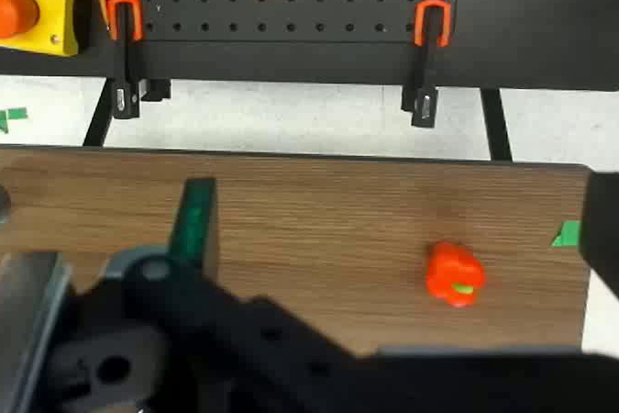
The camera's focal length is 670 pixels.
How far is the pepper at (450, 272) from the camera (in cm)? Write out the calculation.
Real size ≈ 5.4 cm
Edges: (426, 260), (481, 287)
Apparent size = √((481 - 426)² + (287 - 260)²) = 61 px
Depth = focal length · real size / apparent size = 670 · 5.4 / 61 = 59.3 cm
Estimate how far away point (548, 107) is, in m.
1.265
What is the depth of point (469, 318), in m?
0.664
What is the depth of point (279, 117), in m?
1.337
